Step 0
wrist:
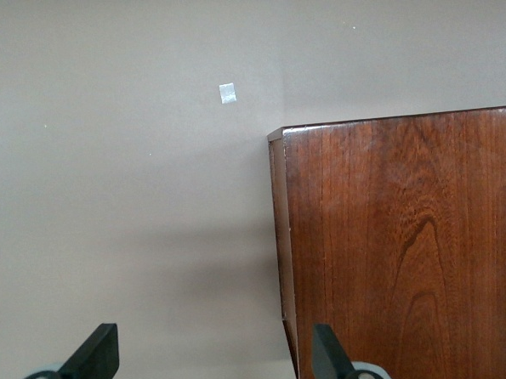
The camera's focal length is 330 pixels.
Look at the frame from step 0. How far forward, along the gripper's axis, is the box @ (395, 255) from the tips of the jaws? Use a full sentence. Along the tool axis, the box @ (395, 255) sits beyond the tool tip by 21.0 centimetres.
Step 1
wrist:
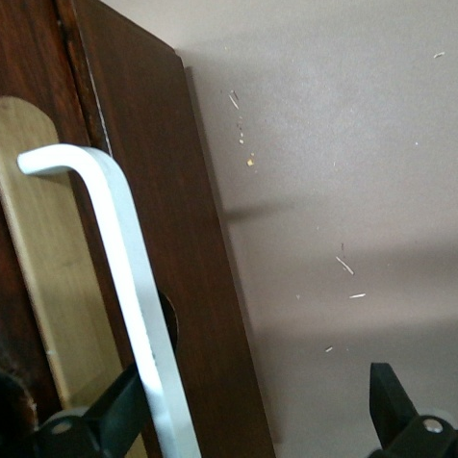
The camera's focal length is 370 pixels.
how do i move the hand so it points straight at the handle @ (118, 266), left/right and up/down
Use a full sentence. The lateral and vertical move bringing the gripper in line with the handle @ (118, 266) is 4.6 centimetres left and 5.3 centimetres up.
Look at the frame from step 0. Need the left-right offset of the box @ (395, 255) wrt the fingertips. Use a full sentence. The left-right offset of the box @ (395, 255) with respect to the end effector is 19.2 centimetres right.
